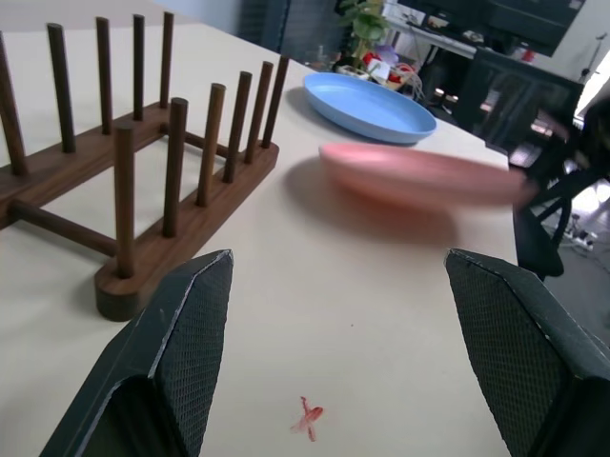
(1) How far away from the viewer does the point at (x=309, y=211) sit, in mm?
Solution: 301 mm
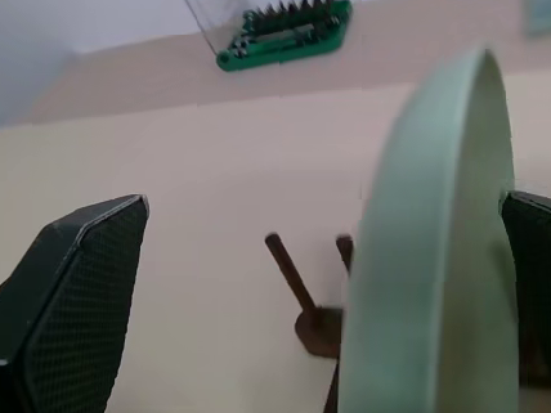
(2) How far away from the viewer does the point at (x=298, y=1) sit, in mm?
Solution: 658 mm
